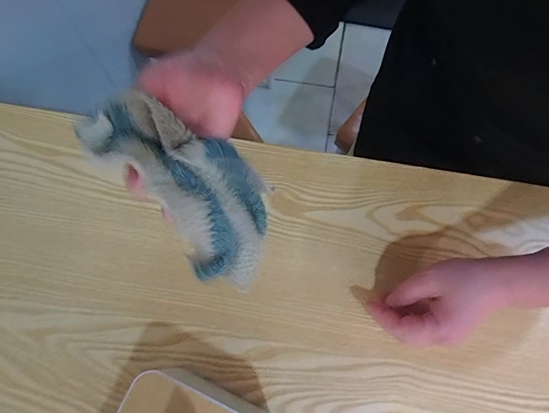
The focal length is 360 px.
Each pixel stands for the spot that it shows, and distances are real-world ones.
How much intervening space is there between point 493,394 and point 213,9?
1.047 meters

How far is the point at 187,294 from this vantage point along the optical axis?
39.7 centimetres

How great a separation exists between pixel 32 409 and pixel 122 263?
0.532 ft

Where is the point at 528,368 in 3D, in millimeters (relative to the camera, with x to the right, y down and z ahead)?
(258, 164, 368)

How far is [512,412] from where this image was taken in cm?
35.5

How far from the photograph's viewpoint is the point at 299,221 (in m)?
0.424

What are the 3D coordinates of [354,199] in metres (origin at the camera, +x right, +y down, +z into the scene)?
(0.095, -0.008, 0.433)

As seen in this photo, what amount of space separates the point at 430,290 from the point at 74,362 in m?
0.362

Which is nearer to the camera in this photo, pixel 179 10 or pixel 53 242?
pixel 53 242

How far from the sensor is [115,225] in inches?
16.80

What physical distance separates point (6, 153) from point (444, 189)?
0.549 metres

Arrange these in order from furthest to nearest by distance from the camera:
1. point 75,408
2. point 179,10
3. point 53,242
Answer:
1. point 179,10
2. point 53,242
3. point 75,408

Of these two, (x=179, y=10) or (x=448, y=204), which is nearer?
(x=448, y=204)

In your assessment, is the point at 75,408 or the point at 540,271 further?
the point at 75,408

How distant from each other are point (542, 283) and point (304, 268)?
215 mm

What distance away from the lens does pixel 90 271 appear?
1.348ft

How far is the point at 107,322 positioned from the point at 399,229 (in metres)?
0.340

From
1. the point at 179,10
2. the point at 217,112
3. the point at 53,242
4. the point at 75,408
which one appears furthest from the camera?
the point at 179,10

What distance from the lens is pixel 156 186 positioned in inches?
9.41

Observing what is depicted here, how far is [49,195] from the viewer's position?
444 mm

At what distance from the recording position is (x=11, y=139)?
18.54 inches

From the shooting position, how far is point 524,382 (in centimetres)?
36.4

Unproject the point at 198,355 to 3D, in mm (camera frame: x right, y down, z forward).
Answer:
(-79, 154, 377)
